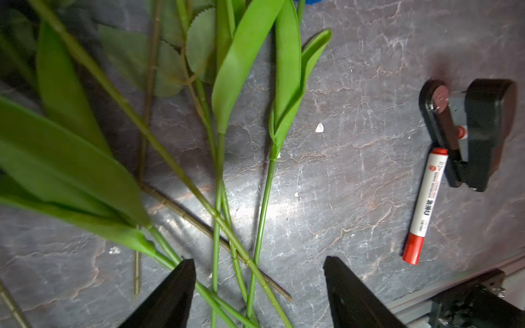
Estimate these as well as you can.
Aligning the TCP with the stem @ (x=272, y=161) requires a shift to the right.
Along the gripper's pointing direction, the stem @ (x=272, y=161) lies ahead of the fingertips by 3.0 inches.
